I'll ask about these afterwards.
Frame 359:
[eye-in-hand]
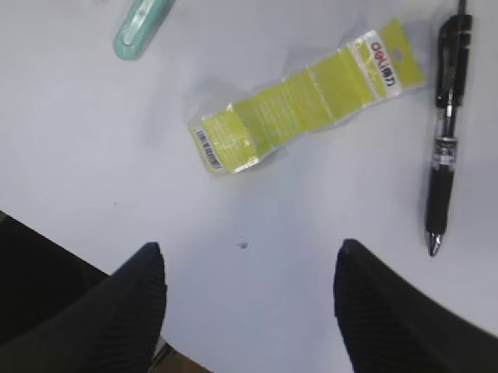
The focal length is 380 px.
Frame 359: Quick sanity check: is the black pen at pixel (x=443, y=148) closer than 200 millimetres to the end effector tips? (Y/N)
Y.
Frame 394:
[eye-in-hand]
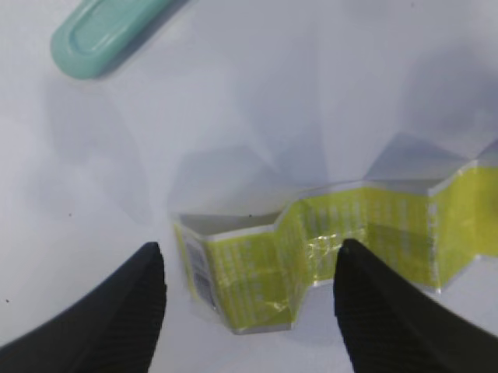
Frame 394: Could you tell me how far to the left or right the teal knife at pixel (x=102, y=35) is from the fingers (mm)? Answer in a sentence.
The horizontal offset in the image from the tool tip to the teal knife at pixel (x=102, y=35) is 40 millimetres to the left.
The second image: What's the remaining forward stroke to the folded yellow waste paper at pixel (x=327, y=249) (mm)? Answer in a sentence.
For the fingertips to be even with the folded yellow waste paper at pixel (x=327, y=249), the arm must advance 10 millimetres.
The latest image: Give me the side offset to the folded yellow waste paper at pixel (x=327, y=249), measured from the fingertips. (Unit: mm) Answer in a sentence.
Lining my fingers up with the folded yellow waste paper at pixel (x=327, y=249) takes a sideways move of 28 millimetres to the right.
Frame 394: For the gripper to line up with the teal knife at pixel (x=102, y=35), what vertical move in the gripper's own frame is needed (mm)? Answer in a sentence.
To line the gripper up with the teal knife at pixel (x=102, y=35) in its own frame, it must move 64 millimetres up.
